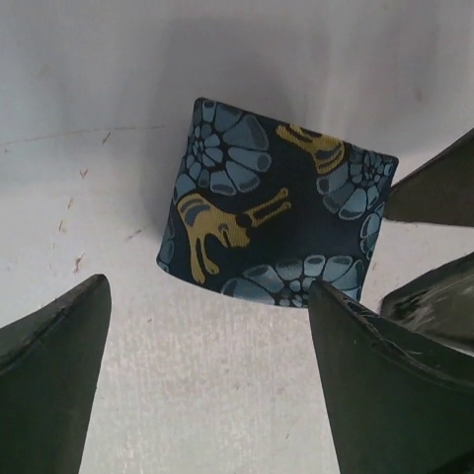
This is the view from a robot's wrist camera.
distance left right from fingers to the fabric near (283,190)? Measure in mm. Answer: right by 29
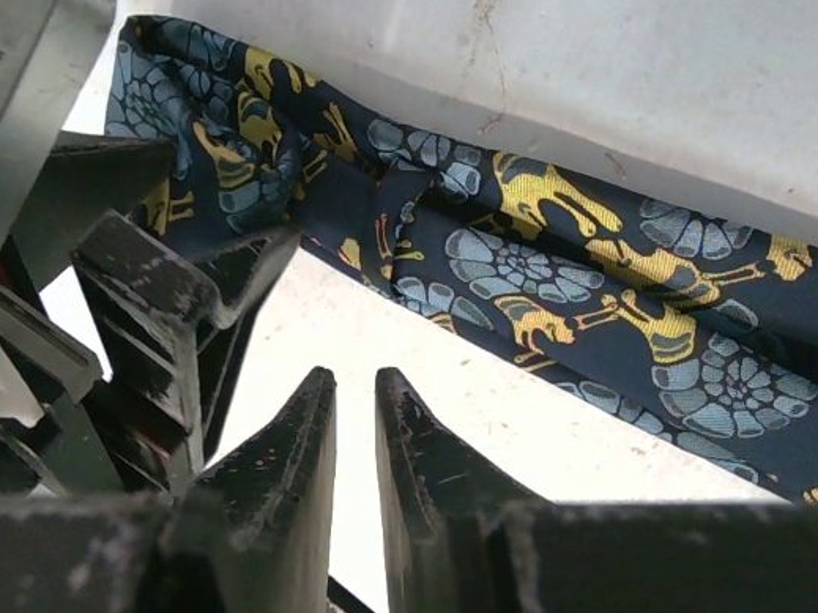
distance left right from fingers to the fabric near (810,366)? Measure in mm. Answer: right by 113
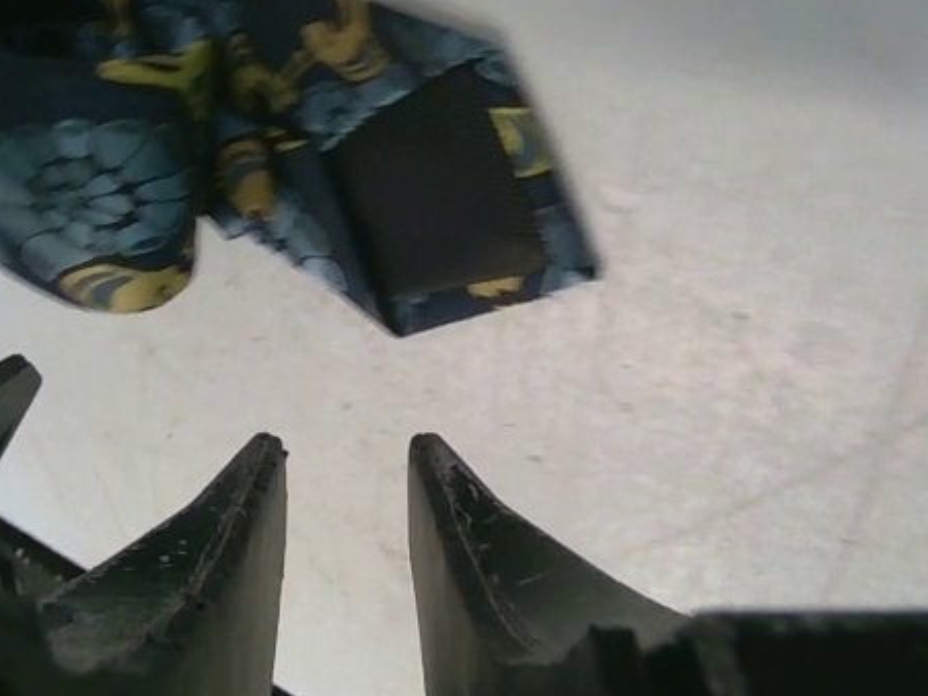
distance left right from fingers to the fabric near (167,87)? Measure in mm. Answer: left by 39
